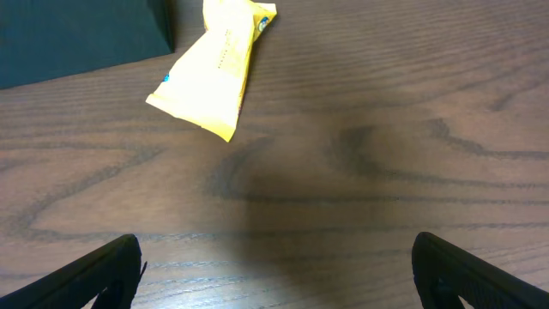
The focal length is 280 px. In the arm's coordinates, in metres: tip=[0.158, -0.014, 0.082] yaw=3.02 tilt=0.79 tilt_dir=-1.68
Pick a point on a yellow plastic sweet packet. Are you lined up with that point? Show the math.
Yellow plastic sweet packet: pixel (199, 93)
Where the gripper would land if it went straight down: (273, 256)
Gap right in the picture ≈ -0.055 m
Gap up in the picture ≈ 0.111 m
Picture right, in the arm's axes = (cos(yaw), sin(yaw)) = (cos(3.02), sin(3.02)) = (-0.993, 0.121)
Picture up, in the arm's axes = (-sin(yaw), cos(yaw)) = (-0.121, -0.993)
Move = gap right × picture right + gap up × picture up = -0.055 × (-0.993, 0.121) + 0.111 × (-0.121, -0.993) = (0.041, -0.117) m
New position = tip + move = (0.158, -0.014) + (0.041, -0.117) = (0.199, -0.131) m
Distance to move = √(0.041² + (-0.117)²) = 0.124 m
Lined up (within 0.02 m)? 0.124 ≥ 0.02, so no
